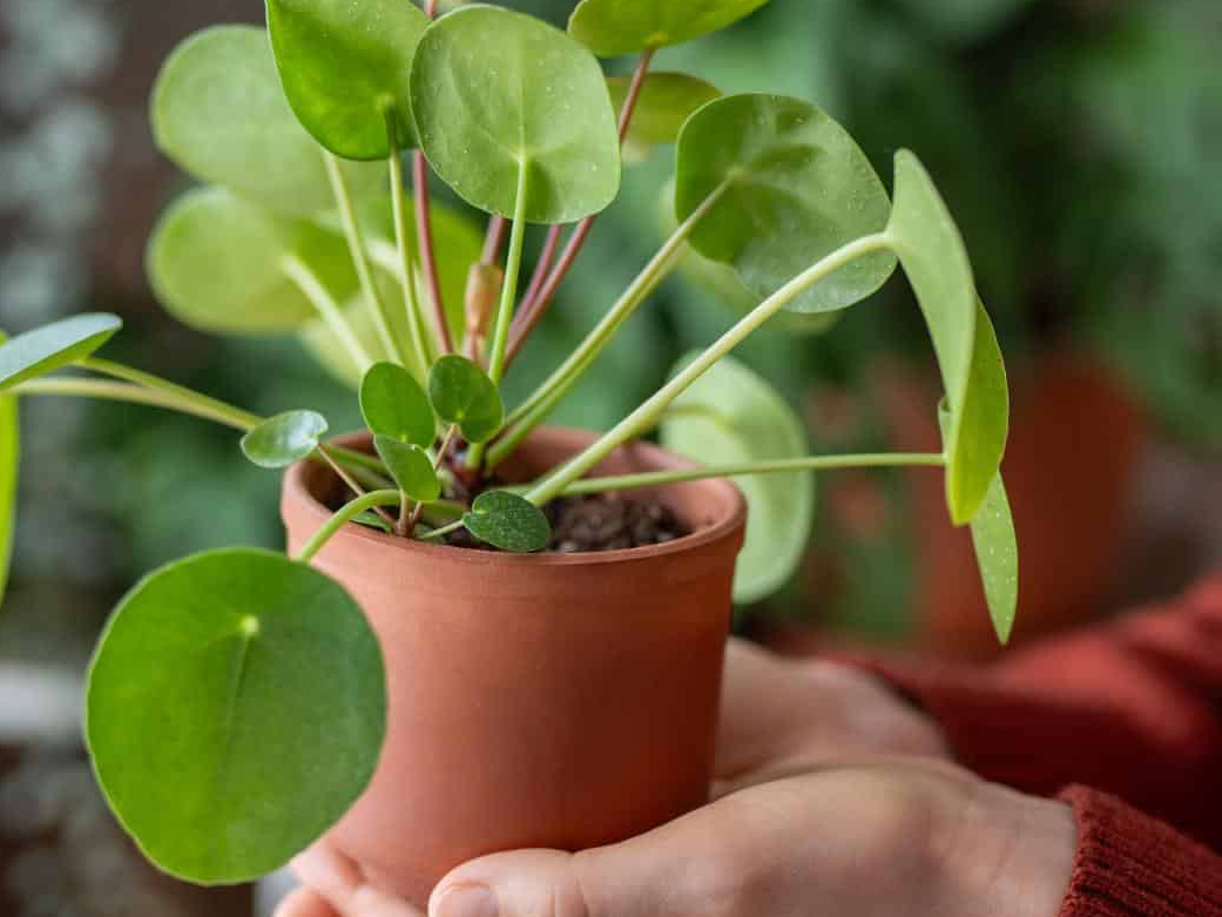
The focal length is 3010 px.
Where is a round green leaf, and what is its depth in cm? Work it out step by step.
Pixel: (950, 336)
Opposite edges: (904, 149), (980, 505)
Span in pixels = sqrt((980 - 904)**2 + (505 - 149)**2) = 364 px
Actual span ~ 7.3 cm
Depth = focal length * actual span / span in pixels = 3010 * 7.3 / 364 = 60.4 cm
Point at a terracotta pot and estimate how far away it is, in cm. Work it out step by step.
Pixel: (532, 678)
Opposite edges: (333, 834), (738, 543)
Span in pixels = sqrt((738 - 333)**2 + (834 - 543)**2) = 499 px
Actual span ~ 11.4 cm
Depth = focal length * actual span / span in pixels = 3010 * 11.4 / 499 = 68.8 cm
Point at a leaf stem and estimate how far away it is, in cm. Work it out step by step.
Pixel: (754, 469)
Opposite edges: (526, 494), (944, 456)
Span in pixels = sqrt((944 - 526)**2 + (494 - 456)**2) = 420 px
Actual span ~ 9.8 cm
Depth = focal length * actual span / span in pixels = 3010 * 9.8 / 420 = 70.2 cm
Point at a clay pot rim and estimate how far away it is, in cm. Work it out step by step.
Pixel: (534, 558)
Opposite edges: (285, 498), (745, 519)
Span in pixels = sqrt((745 - 285)**2 + (519 - 498)**2) = 460 px
Actual span ~ 10.6 cm
Depth = focal length * actual span / span in pixels = 3010 * 10.6 / 460 = 69.4 cm
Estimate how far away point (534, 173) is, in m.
0.678
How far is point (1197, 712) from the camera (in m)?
0.945
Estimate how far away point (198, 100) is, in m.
0.734
